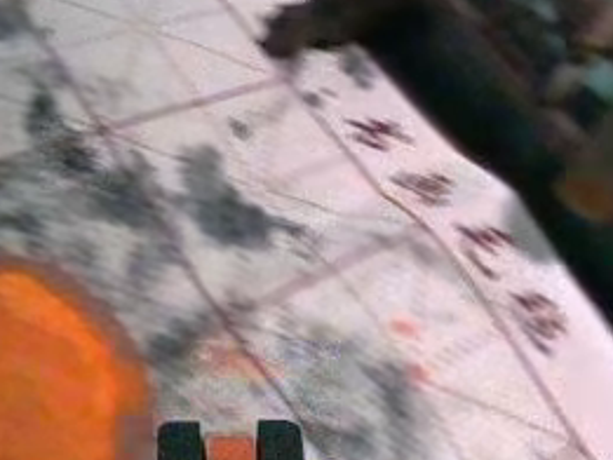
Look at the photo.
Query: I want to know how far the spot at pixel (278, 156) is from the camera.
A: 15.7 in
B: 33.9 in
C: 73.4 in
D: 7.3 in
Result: A: 15.7 in
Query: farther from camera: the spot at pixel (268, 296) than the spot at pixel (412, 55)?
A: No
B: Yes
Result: A: No
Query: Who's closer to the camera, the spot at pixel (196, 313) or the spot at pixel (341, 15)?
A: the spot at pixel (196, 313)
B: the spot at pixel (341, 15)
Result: A: the spot at pixel (196, 313)
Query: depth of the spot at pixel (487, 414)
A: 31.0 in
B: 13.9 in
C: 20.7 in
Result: B: 13.9 in
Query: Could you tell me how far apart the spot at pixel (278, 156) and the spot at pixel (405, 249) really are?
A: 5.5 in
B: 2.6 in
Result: B: 2.6 in
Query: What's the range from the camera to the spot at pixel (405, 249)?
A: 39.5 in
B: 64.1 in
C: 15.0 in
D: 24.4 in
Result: C: 15.0 in
